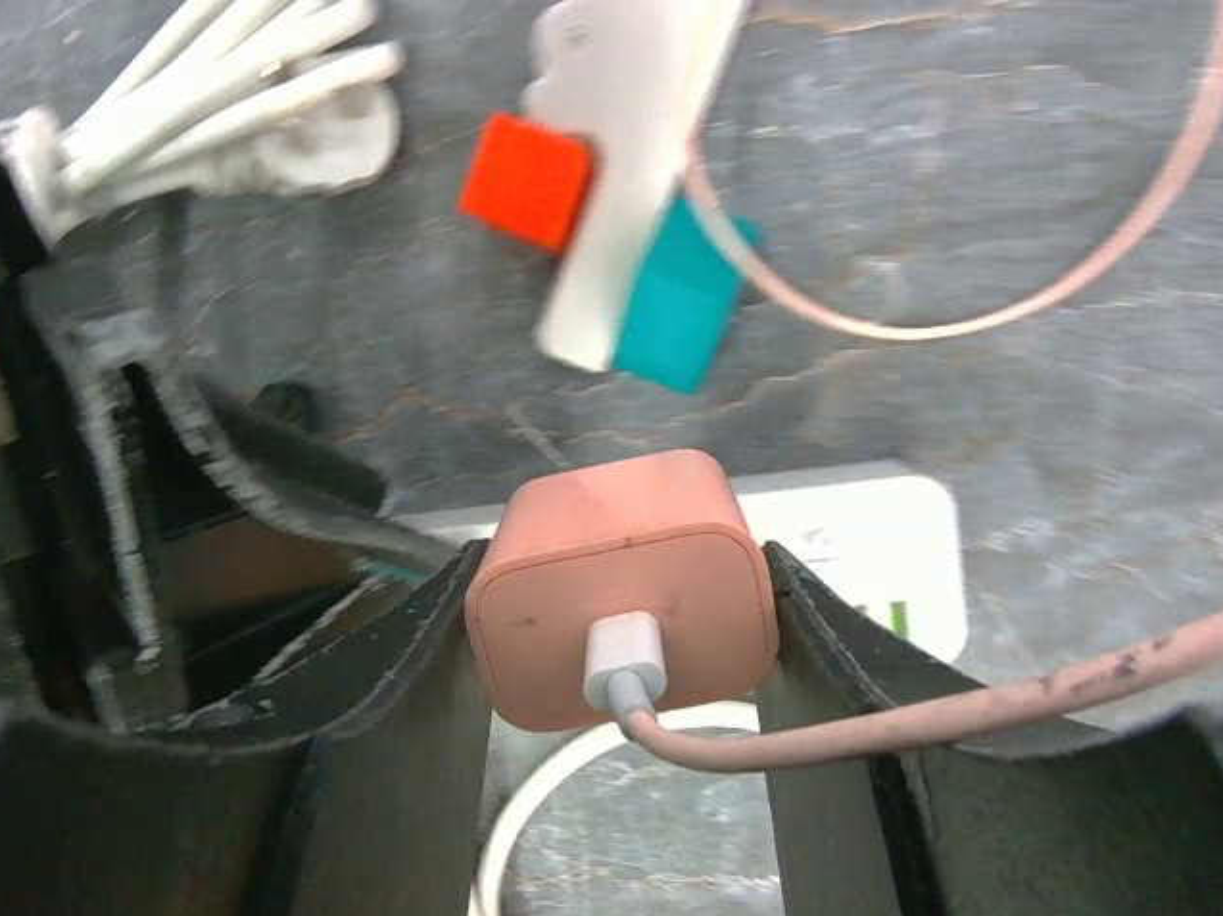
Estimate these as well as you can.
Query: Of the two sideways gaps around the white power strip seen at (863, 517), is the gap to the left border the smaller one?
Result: no
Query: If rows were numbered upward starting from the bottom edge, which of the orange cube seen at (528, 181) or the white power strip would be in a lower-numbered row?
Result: the white power strip
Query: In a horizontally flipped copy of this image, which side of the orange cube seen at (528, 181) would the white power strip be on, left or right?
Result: left
